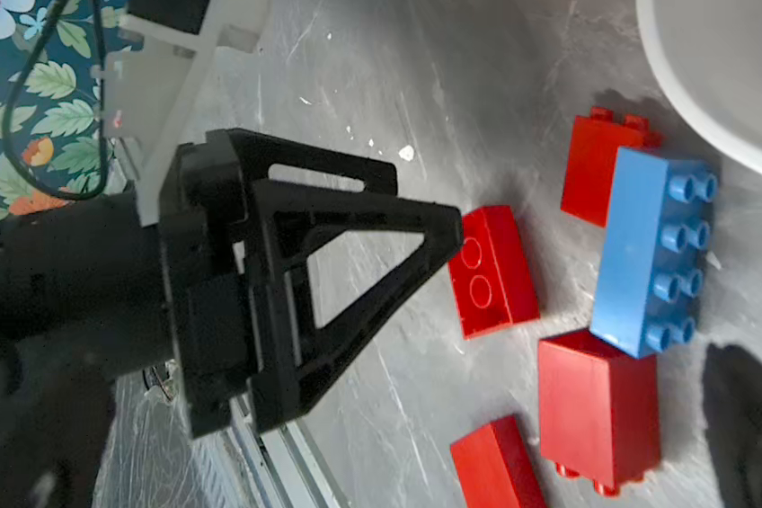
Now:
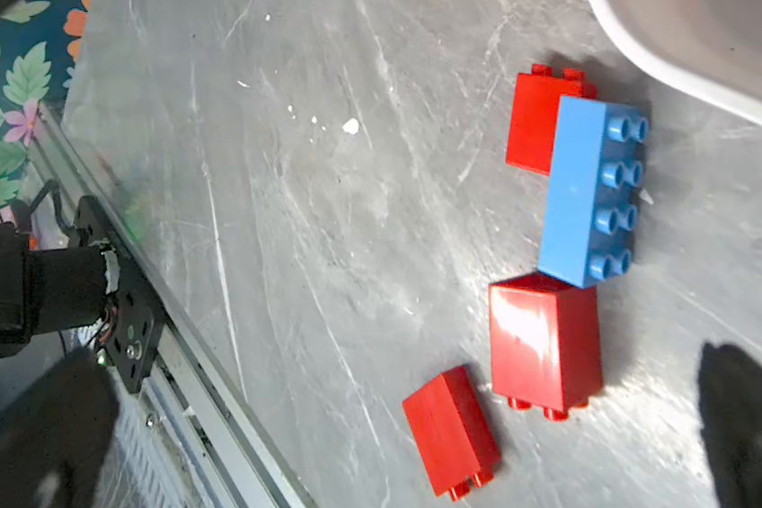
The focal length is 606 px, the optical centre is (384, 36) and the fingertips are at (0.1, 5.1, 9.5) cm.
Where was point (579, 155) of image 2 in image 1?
[636, 213]
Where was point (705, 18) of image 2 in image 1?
out of view
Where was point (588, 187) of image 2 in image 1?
[646, 248]
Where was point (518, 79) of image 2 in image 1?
[575, 121]
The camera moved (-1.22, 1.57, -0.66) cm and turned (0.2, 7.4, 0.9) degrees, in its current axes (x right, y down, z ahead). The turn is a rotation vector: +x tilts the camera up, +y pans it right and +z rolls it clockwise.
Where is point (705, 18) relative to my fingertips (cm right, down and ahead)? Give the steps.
Same point in image 1: out of view, so can't triangulate
Depth by eye ≈ 22.5 cm
Right of the camera = (x - centre x) · depth / focal length = (705 - 384) · 22.5 / 606 = 11.9 cm
Down from the camera = (y - centre y) · depth / focal length = (18 - 36) · 22.5 / 606 = -0.7 cm
From the fingertips = (right, down, depth) - fingertips = (11.9, -0.7, 22.5) - (0.1, 5.1, 9.5) = (11.8, -5.8, 13.0) cm
Between the fingers? no
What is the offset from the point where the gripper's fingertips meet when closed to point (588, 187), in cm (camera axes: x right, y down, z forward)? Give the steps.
Same point in image 1: (646, 248)
Lens distortion: small
Without the rotation = (646, 248) rotated by (-0.2, -7.4, -0.9) degrees = (561, 237)
Parallax in y = 237 - 187 = 50 px
Pixels from centre = 237 - 36 = 201 px
Depth = (focal length · move down - pixels from centre · move ahead) / parallax = (606 · 1.57 - 201 · (-0.66)) / 50 = (951.42 - (-132.66)) / 50 = 1084.08 / 50 = 21.7 cm
Right of the camera ≈ 7.3 cm
Down from the camera ≈ 5.1 cm
From the fingertips = (right, down, depth) - fingertips = (7.3, 5.1, 21.7) - (0.1, 5.1, 9.5) = (7.2, 0.0, 12.2) cm
Between the fingers? no
